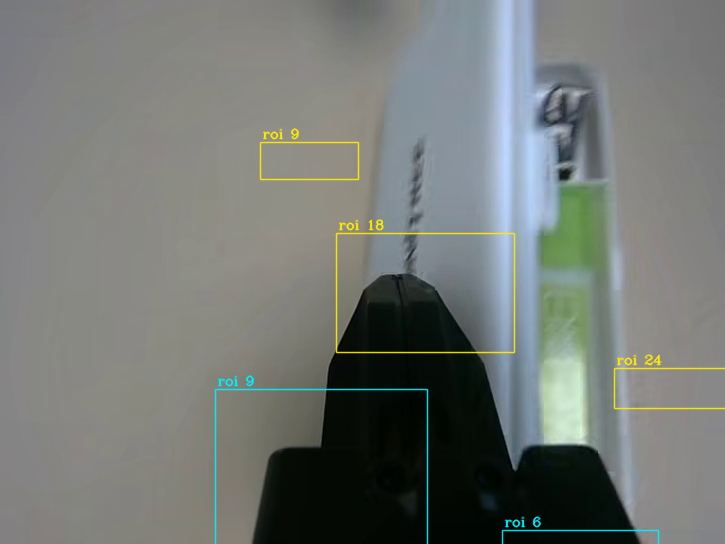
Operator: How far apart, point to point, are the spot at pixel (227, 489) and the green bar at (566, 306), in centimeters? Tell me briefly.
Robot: approx 15.3 centimetres
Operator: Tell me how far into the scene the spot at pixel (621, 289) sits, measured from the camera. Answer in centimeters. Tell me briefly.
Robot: Maybe 17.5 centimetres.
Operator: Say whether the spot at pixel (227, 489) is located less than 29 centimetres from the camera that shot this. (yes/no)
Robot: Yes.
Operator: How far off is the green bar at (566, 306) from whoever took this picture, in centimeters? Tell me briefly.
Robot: About 16.5 centimetres.
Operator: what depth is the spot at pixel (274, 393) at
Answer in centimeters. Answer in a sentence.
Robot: That's 19.3 centimetres.
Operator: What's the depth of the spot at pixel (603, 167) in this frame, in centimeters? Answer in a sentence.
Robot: It's about 19.0 centimetres away.
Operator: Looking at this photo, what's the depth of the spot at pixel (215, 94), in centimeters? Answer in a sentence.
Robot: That's 26.4 centimetres.
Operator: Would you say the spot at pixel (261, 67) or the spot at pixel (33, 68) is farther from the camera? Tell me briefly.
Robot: the spot at pixel (33, 68)
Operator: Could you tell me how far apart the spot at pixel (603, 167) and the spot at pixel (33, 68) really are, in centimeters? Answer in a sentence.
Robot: I get 37.2 centimetres.
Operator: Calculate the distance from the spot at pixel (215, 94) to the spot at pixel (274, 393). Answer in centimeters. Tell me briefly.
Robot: About 18.0 centimetres.
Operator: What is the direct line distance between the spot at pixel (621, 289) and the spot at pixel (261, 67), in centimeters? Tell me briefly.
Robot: Around 22.3 centimetres.
